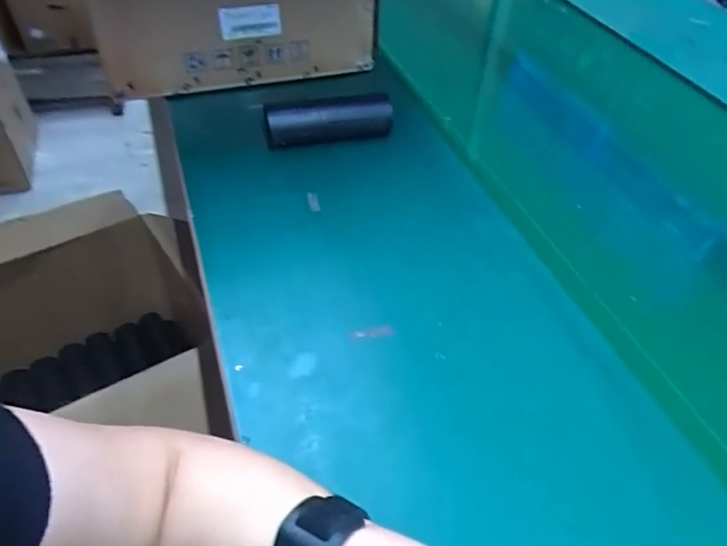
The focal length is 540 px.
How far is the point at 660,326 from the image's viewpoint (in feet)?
6.123

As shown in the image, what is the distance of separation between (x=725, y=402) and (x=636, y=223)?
63.5cm

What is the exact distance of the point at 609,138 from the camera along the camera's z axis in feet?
5.625

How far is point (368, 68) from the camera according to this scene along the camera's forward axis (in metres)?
0.844

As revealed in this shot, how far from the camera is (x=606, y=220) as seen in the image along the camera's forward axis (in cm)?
184.9

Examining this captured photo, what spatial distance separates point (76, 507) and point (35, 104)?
2282mm

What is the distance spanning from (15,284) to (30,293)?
0.101ft

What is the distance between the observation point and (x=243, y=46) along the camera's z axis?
29.36 inches

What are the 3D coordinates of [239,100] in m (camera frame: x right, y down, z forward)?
(-0.176, -0.247, 0.775)

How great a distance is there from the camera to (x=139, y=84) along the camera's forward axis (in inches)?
29.08

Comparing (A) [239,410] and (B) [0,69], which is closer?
(A) [239,410]

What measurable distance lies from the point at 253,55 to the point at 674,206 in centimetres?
152.0

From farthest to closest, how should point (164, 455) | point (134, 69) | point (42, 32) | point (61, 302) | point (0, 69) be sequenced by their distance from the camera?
1. point (42, 32)
2. point (0, 69)
3. point (61, 302)
4. point (134, 69)
5. point (164, 455)

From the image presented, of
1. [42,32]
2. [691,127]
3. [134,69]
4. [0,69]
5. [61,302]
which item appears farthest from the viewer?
[42,32]

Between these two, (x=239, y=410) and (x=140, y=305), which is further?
(x=140, y=305)

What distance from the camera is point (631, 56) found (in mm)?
1451

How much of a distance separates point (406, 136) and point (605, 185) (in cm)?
138.2

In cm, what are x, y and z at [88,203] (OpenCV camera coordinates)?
(-59.3, -14.9, 118.4)

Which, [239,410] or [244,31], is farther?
[244,31]

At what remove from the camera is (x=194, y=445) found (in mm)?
334

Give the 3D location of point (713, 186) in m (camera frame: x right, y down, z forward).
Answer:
(1.124, -0.277, 1.672)

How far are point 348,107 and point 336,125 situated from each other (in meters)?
0.028

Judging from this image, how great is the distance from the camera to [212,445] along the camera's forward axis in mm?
337
